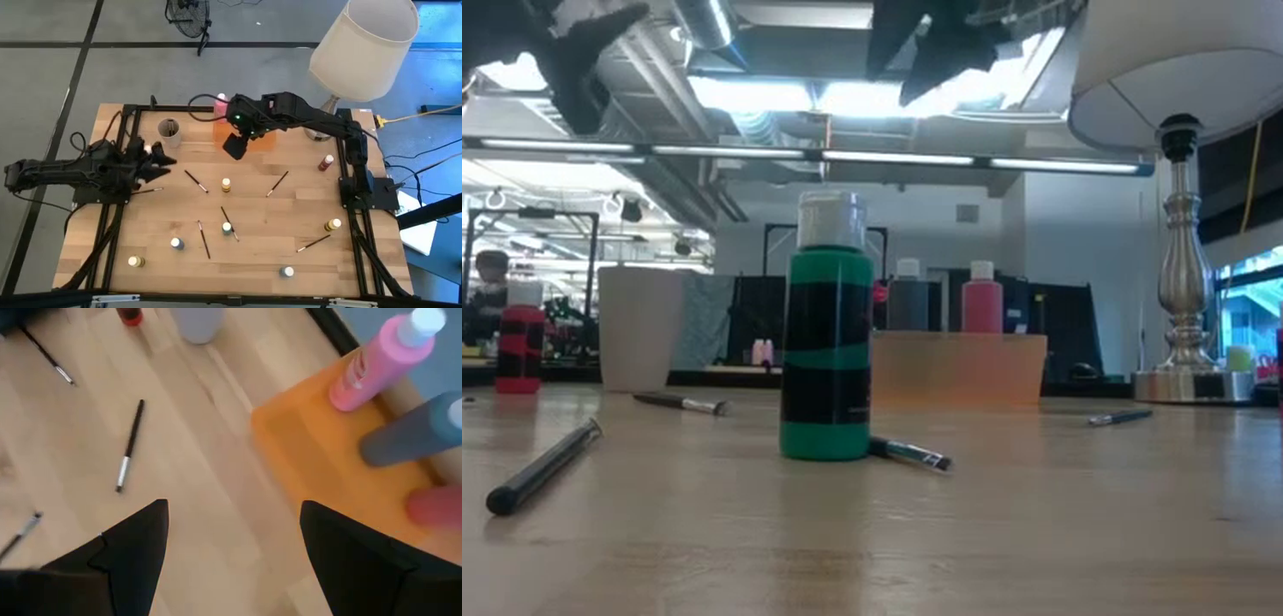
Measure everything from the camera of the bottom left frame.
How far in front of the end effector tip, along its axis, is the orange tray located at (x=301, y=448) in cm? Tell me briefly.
27.4 centimetres.
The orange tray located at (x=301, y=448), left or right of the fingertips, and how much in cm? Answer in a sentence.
It's 11.0 centimetres to the right.
